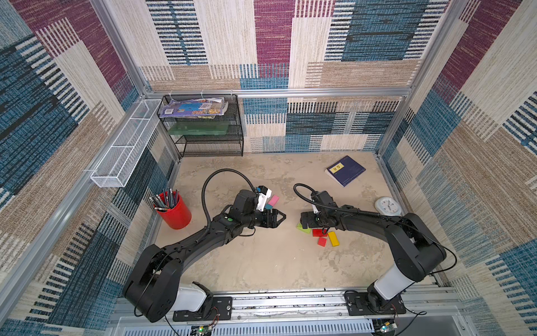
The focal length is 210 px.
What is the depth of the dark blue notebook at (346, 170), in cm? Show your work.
Edges: (338, 160), (353, 179)
Physical size ≈ 13.2 cm
Size in pixels = √((353 - 338)² + (179 - 160)²) = 24 px
Depth = focal length × physical size / size in pixels = 210 × 13.2 / 24 = 115.5 cm
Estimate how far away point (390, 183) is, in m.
1.143
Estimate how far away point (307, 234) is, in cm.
91.9
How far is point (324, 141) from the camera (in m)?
1.229
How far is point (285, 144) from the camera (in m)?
1.233
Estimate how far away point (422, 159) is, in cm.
93.4
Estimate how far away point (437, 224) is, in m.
0.855
